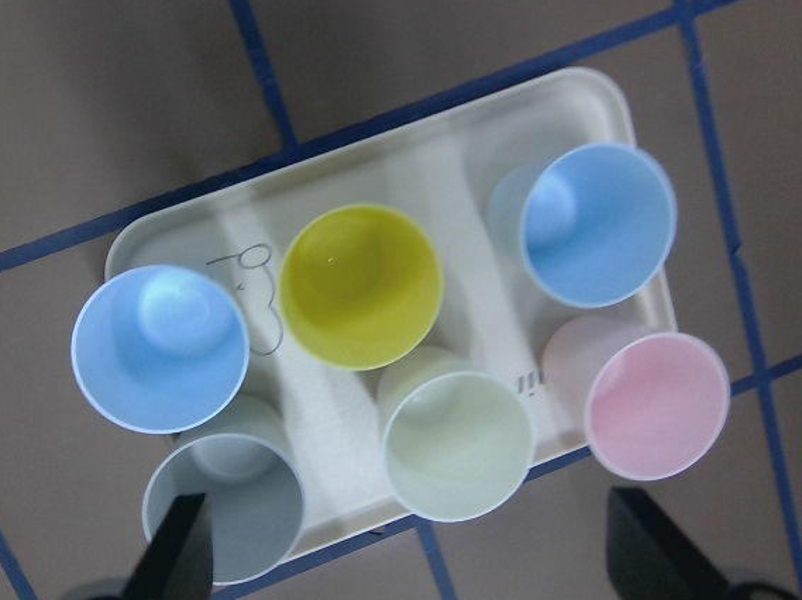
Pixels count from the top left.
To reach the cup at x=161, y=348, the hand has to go left.
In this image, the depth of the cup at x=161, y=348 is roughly 366 millimetres.
